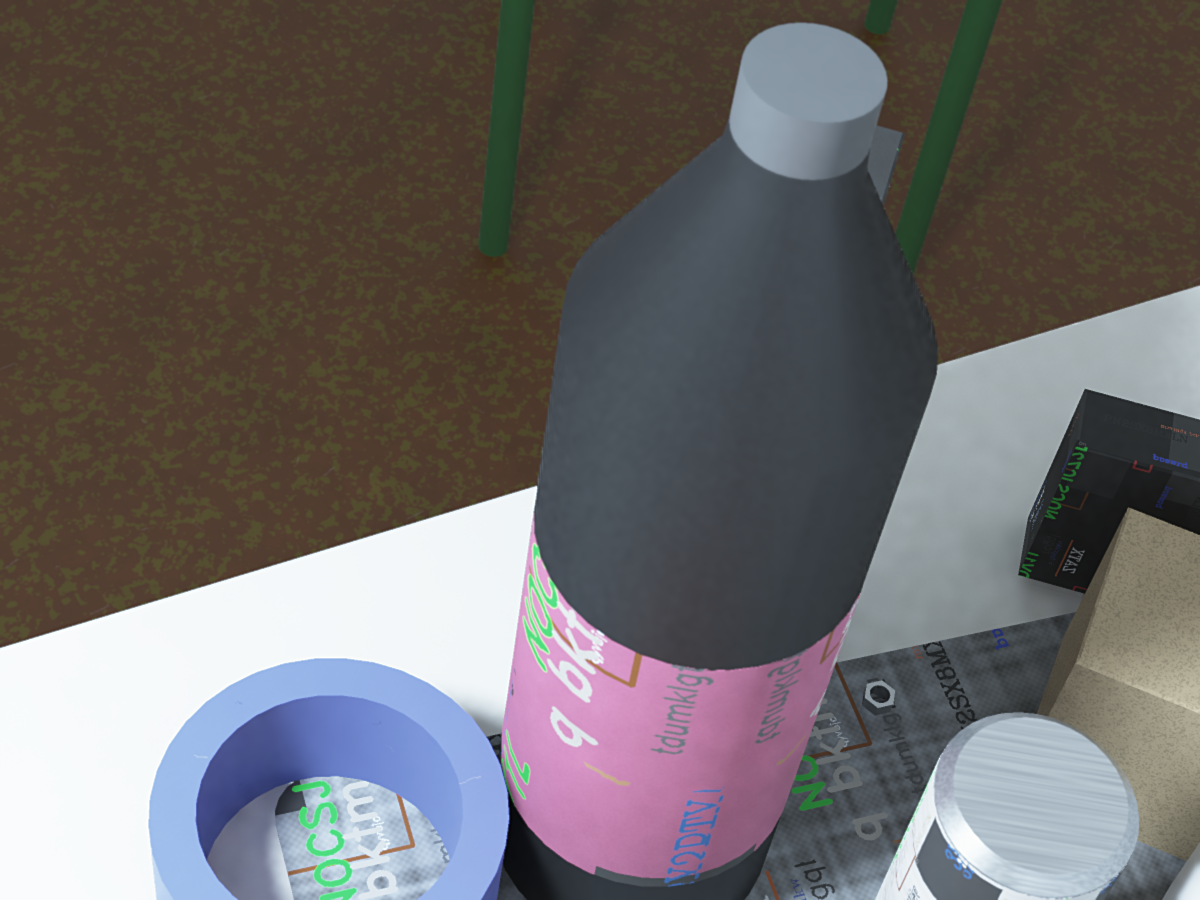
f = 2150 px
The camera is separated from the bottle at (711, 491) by 0.477 m.
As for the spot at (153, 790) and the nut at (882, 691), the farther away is the nut at (882, 691).
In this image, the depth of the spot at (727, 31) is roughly 2.242 m.
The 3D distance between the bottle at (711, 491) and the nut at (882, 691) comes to 0.260 m.
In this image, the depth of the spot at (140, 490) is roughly 1.794 m.
